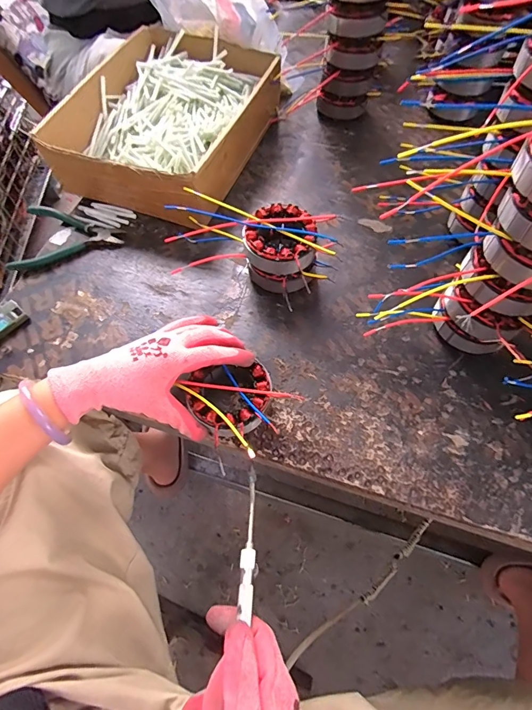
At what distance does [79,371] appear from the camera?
346 mm

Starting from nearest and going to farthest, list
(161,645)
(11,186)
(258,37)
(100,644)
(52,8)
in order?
(100,644)
(161,645)
(258,37)
(52,8)
(11,186)

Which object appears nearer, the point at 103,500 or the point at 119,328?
the point at 103,500

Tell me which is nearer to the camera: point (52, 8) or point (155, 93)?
point (155, 93)

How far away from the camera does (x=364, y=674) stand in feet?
2.446

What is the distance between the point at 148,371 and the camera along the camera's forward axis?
35.3 centimetres

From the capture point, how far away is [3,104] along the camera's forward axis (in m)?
1.077

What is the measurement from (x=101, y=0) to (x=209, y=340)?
82.8cm

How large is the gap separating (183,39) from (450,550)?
98.7 centimetres

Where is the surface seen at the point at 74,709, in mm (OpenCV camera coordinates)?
(-179, 330, 357)

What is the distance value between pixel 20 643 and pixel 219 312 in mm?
378

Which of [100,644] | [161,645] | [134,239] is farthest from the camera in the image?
[134,239]

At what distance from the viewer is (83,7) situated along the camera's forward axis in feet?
2.525

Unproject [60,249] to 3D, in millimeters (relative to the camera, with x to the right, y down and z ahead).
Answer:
(-281, -145, 525)

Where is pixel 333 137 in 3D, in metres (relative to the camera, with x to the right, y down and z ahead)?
(0.113, -0.363, 0.638)

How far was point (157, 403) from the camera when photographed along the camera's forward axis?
1.189ft

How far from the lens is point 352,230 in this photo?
542 millimetres

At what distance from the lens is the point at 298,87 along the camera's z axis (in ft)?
2.259

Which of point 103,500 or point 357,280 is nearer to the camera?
point 103,500

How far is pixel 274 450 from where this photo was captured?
0.399 metres

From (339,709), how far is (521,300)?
1.515 ft

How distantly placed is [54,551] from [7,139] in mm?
1197

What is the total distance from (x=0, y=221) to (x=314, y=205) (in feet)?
3.141
